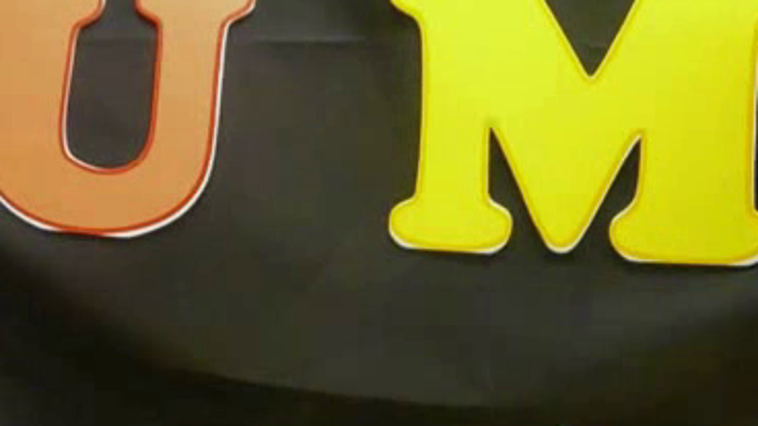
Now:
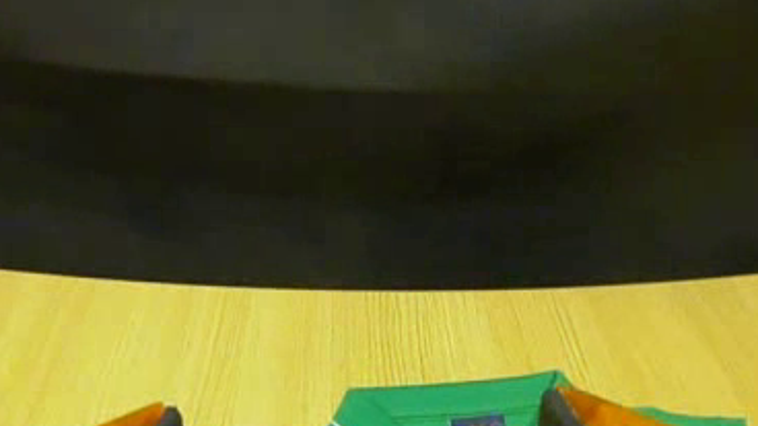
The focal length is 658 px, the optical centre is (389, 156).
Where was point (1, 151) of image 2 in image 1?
[170, 420]
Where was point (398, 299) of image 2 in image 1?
out of view
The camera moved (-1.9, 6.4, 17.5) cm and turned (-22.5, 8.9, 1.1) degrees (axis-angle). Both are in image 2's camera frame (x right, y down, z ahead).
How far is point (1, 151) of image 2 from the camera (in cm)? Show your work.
In image 1: (170, 420)
Lens distortion: too large to triangulate
Depth by eye ≈ 40.1 cm
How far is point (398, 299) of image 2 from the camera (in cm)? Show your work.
In image 1: out of view, so can't triangulate
Depth by eye ≈ 47.3 cm
